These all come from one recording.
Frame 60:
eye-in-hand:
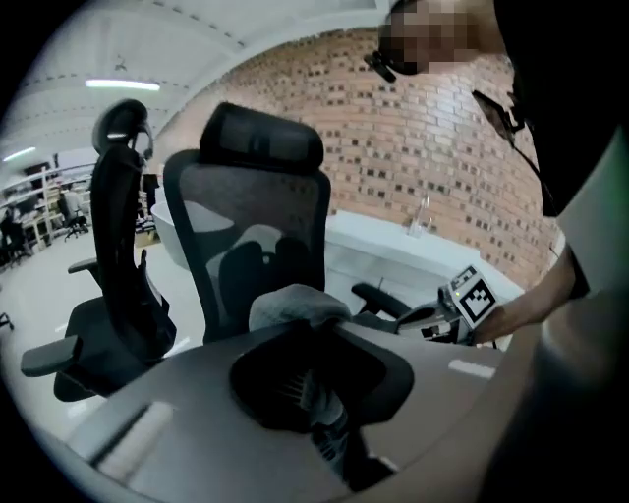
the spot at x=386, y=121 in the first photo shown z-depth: 71.8 centimetres
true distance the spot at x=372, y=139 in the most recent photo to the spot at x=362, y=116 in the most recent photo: 19.4 centimetres
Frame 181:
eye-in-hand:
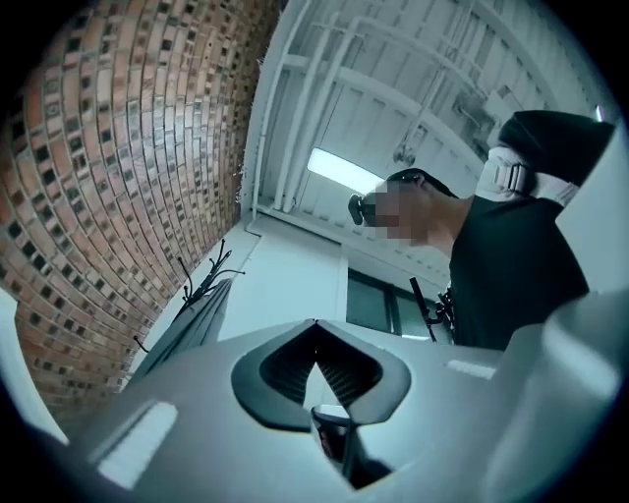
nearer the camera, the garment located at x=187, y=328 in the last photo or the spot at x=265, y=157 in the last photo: The garment located at x=187, y=328 in the last photo
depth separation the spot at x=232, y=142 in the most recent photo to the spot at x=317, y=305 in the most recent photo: 38.0 centimetres
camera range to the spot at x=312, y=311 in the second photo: 123.8 centimetres
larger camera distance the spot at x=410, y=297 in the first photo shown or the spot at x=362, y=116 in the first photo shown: The spot at x=362, y=116 in the first photo shown
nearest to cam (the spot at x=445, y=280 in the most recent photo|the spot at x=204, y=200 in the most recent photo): The spot at x=204, y=200 in the most recent photo
